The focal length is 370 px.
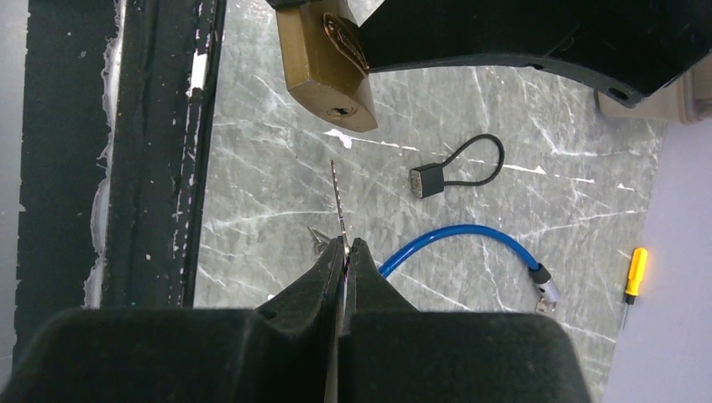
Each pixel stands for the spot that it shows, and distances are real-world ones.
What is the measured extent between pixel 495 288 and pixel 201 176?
0.398 m

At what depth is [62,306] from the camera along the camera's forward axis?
11.40 inches

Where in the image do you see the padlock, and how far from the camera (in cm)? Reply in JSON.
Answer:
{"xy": [323, 59], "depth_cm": 11.6}

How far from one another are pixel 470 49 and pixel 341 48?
0.171 ft

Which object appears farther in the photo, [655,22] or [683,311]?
[683,311]

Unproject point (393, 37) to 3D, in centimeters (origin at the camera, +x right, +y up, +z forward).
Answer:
(1.3, 6.8, 15.3)

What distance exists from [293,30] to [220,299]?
30.0 cm

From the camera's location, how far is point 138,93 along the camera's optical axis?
291 millimetres

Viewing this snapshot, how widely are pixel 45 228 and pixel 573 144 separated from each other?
1.994 ft

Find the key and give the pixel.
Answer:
(338, 202)

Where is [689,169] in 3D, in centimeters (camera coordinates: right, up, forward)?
(53.0, 5.0, 58.3)

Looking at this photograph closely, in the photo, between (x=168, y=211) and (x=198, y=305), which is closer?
(x=168, y=211)

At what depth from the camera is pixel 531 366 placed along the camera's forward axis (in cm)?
3.0

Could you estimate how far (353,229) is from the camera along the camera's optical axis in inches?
15.52

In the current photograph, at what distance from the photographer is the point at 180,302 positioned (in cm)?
33.1

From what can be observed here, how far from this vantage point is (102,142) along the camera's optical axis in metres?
0.284

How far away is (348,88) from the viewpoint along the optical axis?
12.6 centimetres

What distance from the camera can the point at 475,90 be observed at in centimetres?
43.3

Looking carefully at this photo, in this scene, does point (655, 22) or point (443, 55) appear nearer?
point (655, 22)
